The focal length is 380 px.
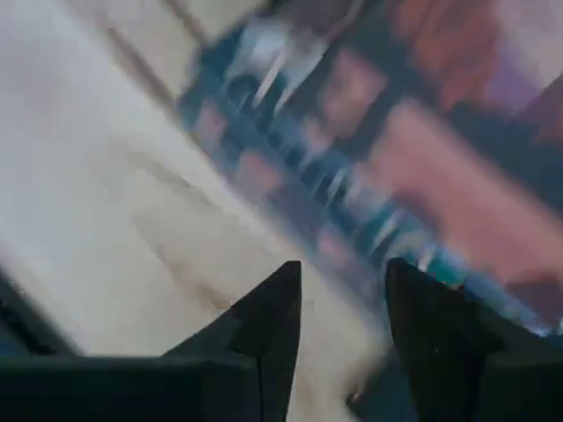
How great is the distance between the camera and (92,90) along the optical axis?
192 mm

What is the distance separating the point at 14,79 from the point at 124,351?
139 millimetres

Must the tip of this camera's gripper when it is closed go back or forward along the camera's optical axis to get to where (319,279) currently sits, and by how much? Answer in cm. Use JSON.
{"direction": "forward", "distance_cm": 7.9}

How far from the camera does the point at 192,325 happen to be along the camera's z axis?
0.184 metres

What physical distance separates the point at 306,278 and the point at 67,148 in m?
0.131

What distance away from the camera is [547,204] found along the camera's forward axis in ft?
0.615

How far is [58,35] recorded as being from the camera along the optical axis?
19.3 centimetres

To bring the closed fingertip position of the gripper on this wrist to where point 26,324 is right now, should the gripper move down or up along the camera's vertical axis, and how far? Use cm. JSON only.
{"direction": "down", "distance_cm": 3.2}

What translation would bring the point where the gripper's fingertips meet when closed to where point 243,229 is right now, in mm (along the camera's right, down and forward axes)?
(-38, -10, 83)

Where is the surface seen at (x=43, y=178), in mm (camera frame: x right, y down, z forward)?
(-111, -15, 187)

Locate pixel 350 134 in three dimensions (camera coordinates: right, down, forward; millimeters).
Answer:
(34, -38, 185)

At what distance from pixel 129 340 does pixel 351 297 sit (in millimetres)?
106

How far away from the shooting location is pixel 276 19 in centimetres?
19.3

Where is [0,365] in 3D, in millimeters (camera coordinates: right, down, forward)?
(-25, 14, 36)

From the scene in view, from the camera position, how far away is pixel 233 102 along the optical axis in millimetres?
183

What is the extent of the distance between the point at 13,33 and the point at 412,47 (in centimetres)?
19.6

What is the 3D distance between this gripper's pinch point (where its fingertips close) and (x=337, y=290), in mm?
80

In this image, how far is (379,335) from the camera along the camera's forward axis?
184 millimetres

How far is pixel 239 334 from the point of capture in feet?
0.207

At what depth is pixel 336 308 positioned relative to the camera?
18.7 centimetres

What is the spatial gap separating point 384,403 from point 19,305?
0.569 ft

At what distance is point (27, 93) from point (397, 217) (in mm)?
187
